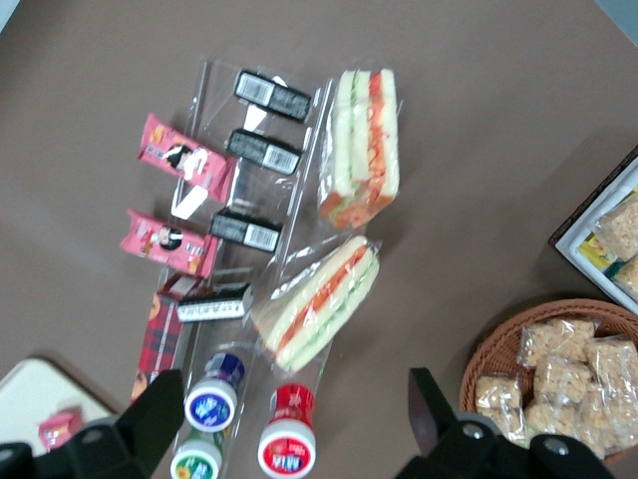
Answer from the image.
Left of the end effector or right of it, where's the pink snack packet at <169, 244>?
Answer: left
After a 8 centimetres push forward along its pointing axis, is the end effector still shy of the sandwich at <300, 321>?
Answer: yes
Is the pink snack packet at <169, 244> still farther away than 50 centimetres along the line the tool tip is pointing?
Answer: no
